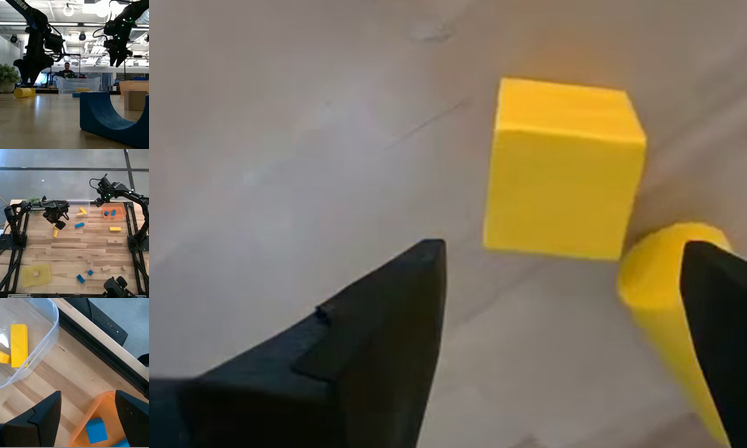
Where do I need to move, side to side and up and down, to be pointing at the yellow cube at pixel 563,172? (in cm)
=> 0.2 cm to the left and 1.5 cm up
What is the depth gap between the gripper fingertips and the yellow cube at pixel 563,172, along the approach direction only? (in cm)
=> 1.2 cm
